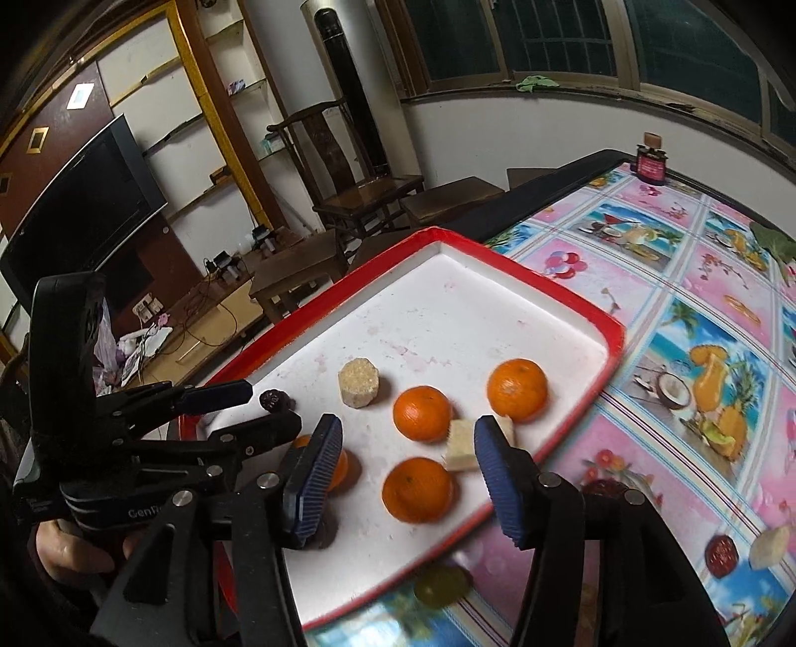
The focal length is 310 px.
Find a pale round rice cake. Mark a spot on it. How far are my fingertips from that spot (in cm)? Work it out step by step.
Where the fingertips would meet: at (408, 426), depth ≈ 12.9 cm
Pale round rice cake: at (359, 382), depth ≈ 19.3 cm
Ahead = object depth - fingertip depth = 19.3 - 12.9 = 6.4 cm
Right of the fingertips ≈ -3.1 cm
Down from the fingertips ≈ -1.1 cm
Distance = sqrt(ahead^2 + right^2 + down^2) = sqrt(6.4^2 + (-3.1)^2 + (-1.1)^2) = 7.2 cm
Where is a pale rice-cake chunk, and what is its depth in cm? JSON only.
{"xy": [462, 445], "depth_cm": 14.7}
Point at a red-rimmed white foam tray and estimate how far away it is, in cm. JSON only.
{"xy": [543, 279], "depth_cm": 21.1}
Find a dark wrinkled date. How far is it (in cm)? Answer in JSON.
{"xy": [275, 399], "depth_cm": 20.7}
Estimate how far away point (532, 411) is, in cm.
15.7
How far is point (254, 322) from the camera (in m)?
1.55
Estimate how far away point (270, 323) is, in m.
1.65
